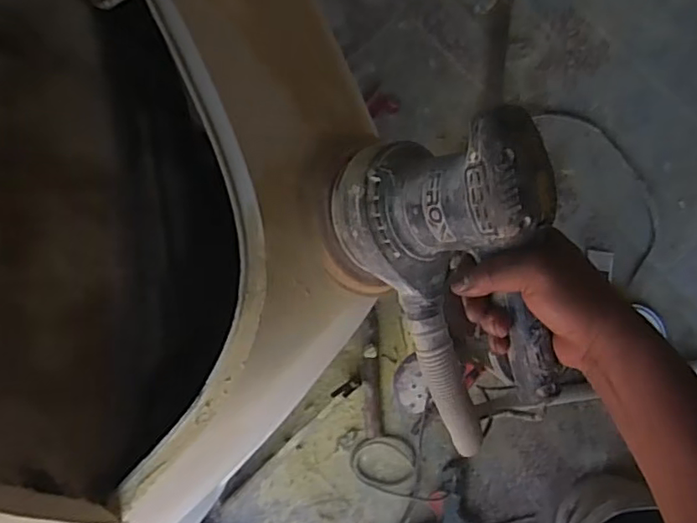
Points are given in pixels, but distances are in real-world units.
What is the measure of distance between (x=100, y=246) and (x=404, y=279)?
232 millimetres

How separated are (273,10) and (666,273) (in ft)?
3.249

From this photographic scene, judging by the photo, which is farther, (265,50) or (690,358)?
(690,358)

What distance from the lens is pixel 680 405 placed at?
37.0 centimetres

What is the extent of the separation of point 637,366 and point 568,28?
1106 millimetres

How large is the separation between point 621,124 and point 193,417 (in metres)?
1.110

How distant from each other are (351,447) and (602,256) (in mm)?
662

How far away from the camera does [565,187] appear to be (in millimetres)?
1239

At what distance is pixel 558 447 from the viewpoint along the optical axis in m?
1.139

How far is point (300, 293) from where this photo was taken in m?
0.486

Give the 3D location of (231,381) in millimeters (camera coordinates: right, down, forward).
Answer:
(-80, 87, 450)

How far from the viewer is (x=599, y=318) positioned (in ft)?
1.274

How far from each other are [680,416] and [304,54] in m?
0.438

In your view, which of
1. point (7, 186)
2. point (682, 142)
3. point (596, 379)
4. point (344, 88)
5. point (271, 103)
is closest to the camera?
point (596, 379)

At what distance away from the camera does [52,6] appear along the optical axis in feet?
1.575

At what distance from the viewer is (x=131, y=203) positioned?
0.523 meters

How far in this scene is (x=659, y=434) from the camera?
36.2 cm

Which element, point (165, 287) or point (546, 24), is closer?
point (165, 287)

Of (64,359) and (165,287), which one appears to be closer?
(64,359)

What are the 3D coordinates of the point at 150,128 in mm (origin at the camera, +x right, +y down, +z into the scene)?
(-162, -112, 553)

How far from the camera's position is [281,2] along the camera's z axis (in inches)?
22.47

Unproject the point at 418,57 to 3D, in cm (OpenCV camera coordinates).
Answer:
(15.9, -44.4, 130.3)

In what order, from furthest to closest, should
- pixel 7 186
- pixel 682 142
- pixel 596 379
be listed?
pixel 682 142 > pixel 7 186 > pixel 596 379
